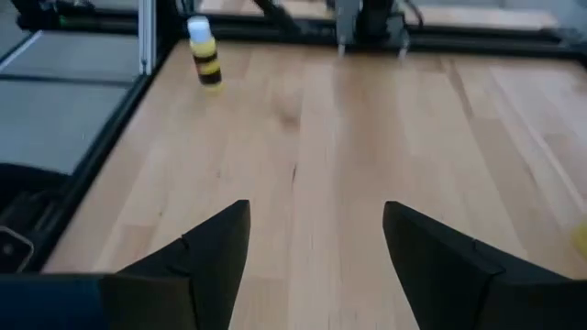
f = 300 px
(1) Euclidean distance, fingertips → the yellow bottle at (203, 42)? Answer in inches. Round it.
Solution: 14 inches.
